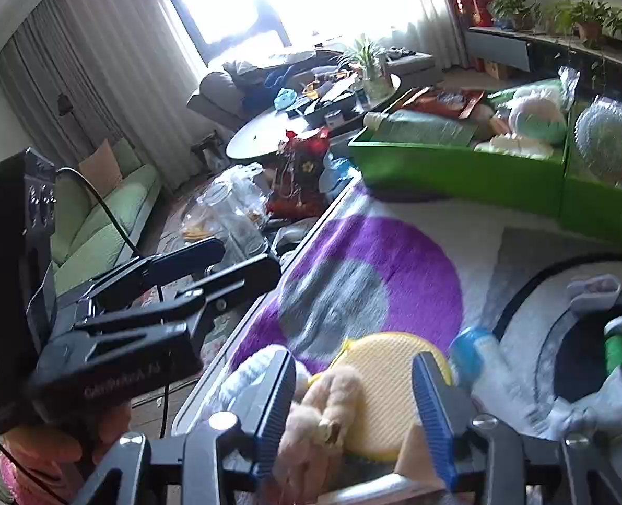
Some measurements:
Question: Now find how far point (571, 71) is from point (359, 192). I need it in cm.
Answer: about 34.6 cm

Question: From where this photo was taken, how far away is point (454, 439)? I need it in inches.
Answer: about 2.6 in

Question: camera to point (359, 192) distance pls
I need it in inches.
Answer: about 17.2 in

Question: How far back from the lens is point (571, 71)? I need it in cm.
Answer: about 26.0 cm

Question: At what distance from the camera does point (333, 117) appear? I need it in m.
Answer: about 0.945 m

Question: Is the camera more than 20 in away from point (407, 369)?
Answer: no

